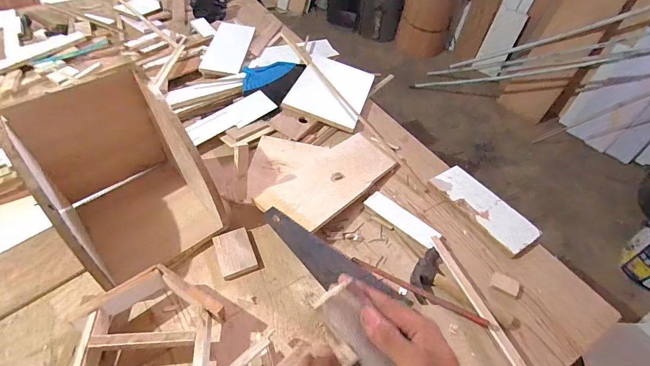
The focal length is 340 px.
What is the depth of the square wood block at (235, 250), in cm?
81.3
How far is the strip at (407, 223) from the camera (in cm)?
88.2
